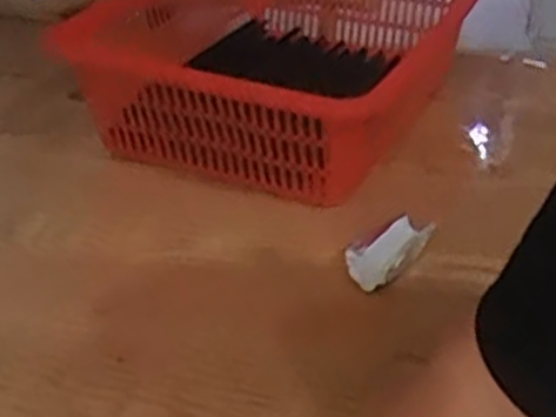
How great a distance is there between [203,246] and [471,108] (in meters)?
0.302

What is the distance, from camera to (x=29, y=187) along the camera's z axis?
2.617ft

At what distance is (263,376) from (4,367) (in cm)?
16.3

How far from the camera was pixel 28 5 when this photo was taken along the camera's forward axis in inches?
47.01

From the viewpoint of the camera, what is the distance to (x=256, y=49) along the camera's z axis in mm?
1022

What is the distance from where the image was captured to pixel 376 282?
68.3 centimetres

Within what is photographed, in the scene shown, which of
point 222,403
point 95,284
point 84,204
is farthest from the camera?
point 84,204

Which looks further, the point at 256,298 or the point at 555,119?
the point at 555,119

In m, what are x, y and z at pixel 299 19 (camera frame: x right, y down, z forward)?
(0.024, -0.211, 1.040)

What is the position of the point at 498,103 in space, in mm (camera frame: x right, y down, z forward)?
(211, -100, 885)

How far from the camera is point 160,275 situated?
0.694 metres

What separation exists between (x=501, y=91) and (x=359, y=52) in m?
0.190

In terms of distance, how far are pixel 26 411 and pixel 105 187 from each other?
0.299m

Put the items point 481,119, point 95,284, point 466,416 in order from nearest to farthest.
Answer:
point 466,416, point 95,284, point 481,119

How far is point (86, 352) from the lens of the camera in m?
0.615

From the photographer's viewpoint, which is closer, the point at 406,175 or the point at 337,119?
the point at 337,119

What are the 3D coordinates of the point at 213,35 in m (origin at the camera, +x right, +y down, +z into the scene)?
(-0.073, -0.195, 1.055)

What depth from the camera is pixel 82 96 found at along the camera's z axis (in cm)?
91.5

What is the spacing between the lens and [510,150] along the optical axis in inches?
35.06

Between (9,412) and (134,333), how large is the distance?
0.098 meters

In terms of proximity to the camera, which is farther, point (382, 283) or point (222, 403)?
point (382, 283)

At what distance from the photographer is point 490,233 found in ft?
2.821

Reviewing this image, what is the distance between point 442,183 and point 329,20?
27.7cm
